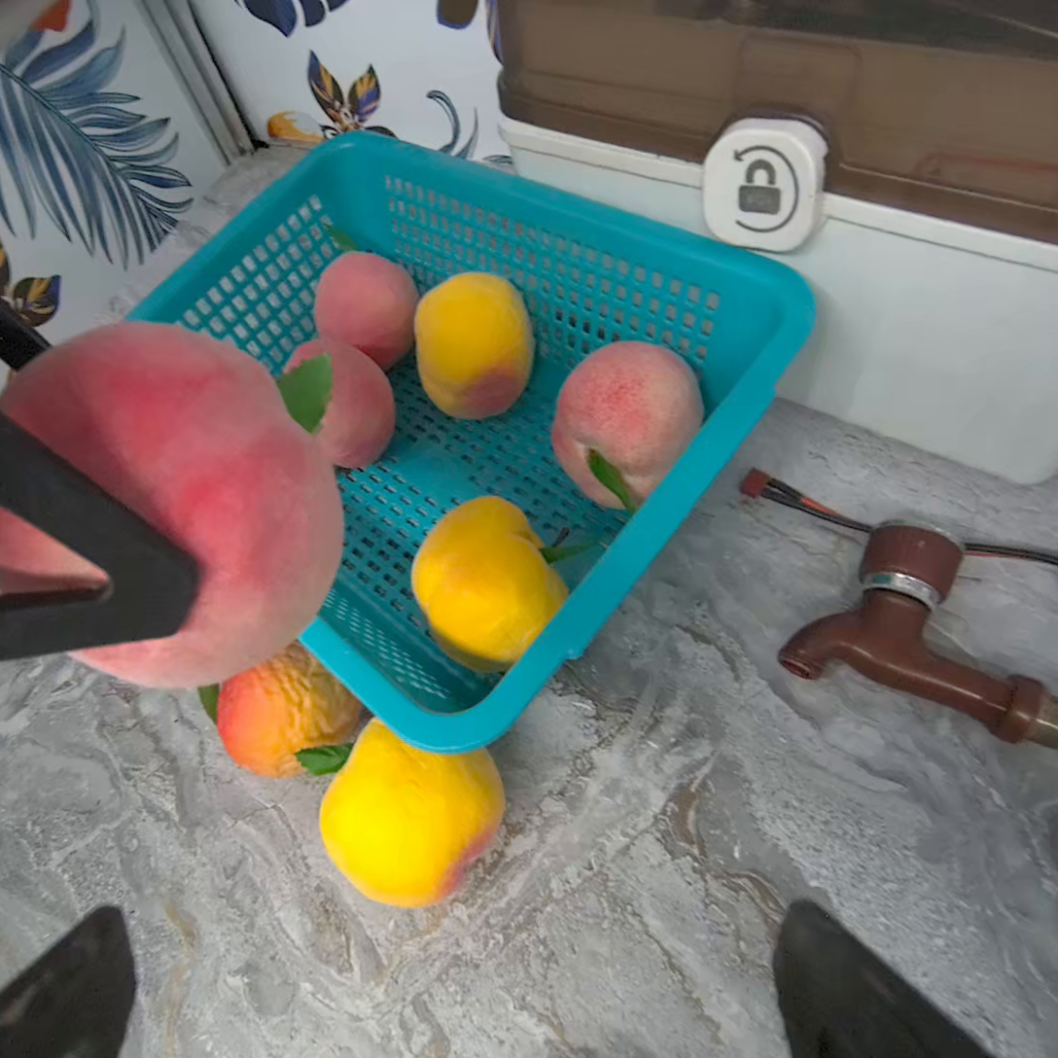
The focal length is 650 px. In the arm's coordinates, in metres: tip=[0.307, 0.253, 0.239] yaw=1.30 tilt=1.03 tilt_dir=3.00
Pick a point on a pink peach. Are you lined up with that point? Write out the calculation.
Pink peach: at (149, 403)
Spot straight below the gripper: (575, 983)
Error right in the image ≈ -0.056 m
Error up in the image ≈ 0.085 m
Image right, in the arm's axes = (cos(yaw), sin(yaw)) = (cos(1.30), sin(1.30)) = (0.267, 0.964)
Image up, in the arm's axes = (-sin(yaw), cos(yaw)) = (-0.964, 0.267)
Move = error right × image right + error up × image up = -0.056 × (0.267, 0.964) + 0.085 × (-0.964, 0.267) = (-0.097, -0.031) m
Goal = tip + move = (0.307, 0.253) + (-0.097, -0.031) = (0.210, 0.222) m
Length of the move = √((-0.097)² + (-0.031)²) = 0.102 m
Lined up (within 0.02 m)? 0.102 ≥ 0.02, so no
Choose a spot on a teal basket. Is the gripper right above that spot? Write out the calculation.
Teal basket: at (616, 277)
Spot straight below the gripper: (575, 983)
Error right in the image ≈ 0.056 m
Error up in the image ≈ 0.307 m
Image right, in the arm's axes = (cos(yaw), sin(yaw)) = (cos(1.30), sin(1.30)) = (0.267, 0.964)
Image up, in the arm's axes = (-sin(yaw), cos(yaw)) = (-0.964, 0.267)
Move = error right × image right + error up × image up = 0.056 × (0.267, 0.964) + 0.307 × (-0.964, 0.267) = (-0.281, 0.136) m
Goal = tip + move = (0.307, 0.253) + (-0.281, 0.136) = (0.026, 0.389) m
Length of the move = √((-0.281)² + 0.136²) = 0.312 m
Lined up (within 0.02 m)? 0.312 ≥ 0.02, so no
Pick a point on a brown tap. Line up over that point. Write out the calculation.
Brown tap: at (907, 569)
Spot straight below the gripper: (575, 983)
Error right in the image ≈ 0.165 m
Error up in the image ≈ 0.149 m
Image right, in the arm's axes = (cos(yaw), sin(yaw)) = (cos(1.30), sin(1.30)) = (0.267, 0.964)
Image up, in the arm's axes = (-sin(yaw), cos(yaw)) = (-0.964, 0.267)
Move = error right × image right + error up × image up = 0.165 × (0.267, 0.964) + 0.149 × (-0.964, 0.267) = (-0.100, 0.199) m
Goal = tip + move = (0.307, 0.253) + (-0.100, 0.199) = (0.207, 0.452) m
Length of the move = √((-0.100)² + 0.199²) = 0.223 m
Lined up already (within 0.02 m)? 0.223 ≥ 0.02, so no
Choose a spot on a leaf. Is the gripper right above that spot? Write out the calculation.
Leaf: at (602, 468)
Spot straight below the gripper: (575, 983)
Error right in the image ≈ 0.037 m
Error up in the image ≈ 0.211 m
Image right, in the arm's axes = (cos(yaw), sin(yaw)) = (cos(1.30), sin(1.30)) = (0.267, 0.964)
Image up, in the arm's axes = (-sin(yaw), cos(yaw)) = (-0.964, 0.267)
Move = error right × image right + error up × image up = 0.037 × (0.267, 0.964) + 0.211 × (-0.964, 0.267) = (-0.194, 0.092) m
Goal = tip + move = (0.307, 0.253) + (-0.194, 0.092) = (0.113, 0.345) m
Length of the move = √((-0.194)² + 0.092²) = 0.215 m
Lined up (within 0.02 m)? 0.215 ≥ 0.02, so no
